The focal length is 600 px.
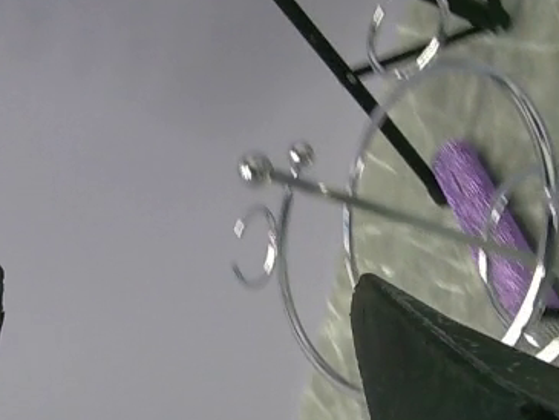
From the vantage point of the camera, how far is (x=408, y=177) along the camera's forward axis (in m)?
0.643

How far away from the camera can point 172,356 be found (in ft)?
2.120

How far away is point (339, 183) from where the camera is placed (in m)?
0.713

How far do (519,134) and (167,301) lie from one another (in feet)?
1.228

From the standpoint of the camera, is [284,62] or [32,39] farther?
[284,62]

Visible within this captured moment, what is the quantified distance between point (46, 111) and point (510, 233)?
427 millimetres

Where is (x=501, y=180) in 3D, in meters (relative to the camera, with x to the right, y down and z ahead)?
(0.187, -0.025, 0.537)

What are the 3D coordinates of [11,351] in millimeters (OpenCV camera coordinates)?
(-269, 143, 571)

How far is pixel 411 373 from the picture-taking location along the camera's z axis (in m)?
0.111

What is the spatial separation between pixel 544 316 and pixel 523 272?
0.129ft

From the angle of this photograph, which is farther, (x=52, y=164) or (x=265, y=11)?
(x=265, y=11)

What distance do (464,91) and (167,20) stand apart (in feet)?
0.993

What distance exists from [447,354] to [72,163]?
0.542 metres

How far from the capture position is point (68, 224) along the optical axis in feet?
1.918

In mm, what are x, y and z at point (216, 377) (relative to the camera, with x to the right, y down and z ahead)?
(-71, 189, 671)

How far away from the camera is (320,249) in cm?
71.1

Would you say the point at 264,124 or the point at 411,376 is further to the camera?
the point at 264,124

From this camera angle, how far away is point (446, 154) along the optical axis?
0.552 meters

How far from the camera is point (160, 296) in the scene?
634mm

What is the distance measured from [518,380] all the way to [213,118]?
577 mm

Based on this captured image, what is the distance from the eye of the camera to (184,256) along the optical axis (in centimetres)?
64.1

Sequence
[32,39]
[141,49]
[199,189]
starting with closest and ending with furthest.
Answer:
1. [32,39]
2. [141,49]
3. [199,189]

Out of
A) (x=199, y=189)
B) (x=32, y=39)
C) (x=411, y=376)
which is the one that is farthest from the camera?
(x=199, y=189)
